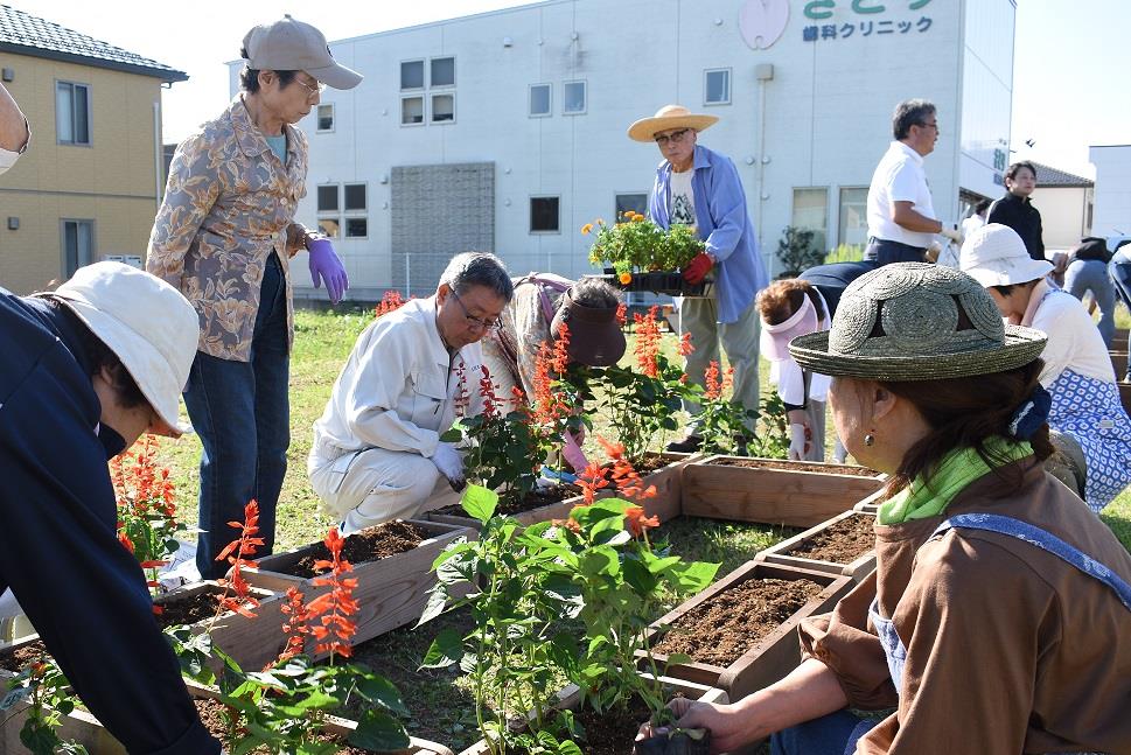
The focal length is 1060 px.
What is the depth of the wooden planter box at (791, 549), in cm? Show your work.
Endpoints: (755, 555), (873, 567)
True size: about 37.2 cm
Size in the image = sqrt((873 - 755)^2 + (567 - 555)^2) = 119 px
Distance = focal length * true size / size in the image = 1060 * 37.2 / 119 = 331.4 cm
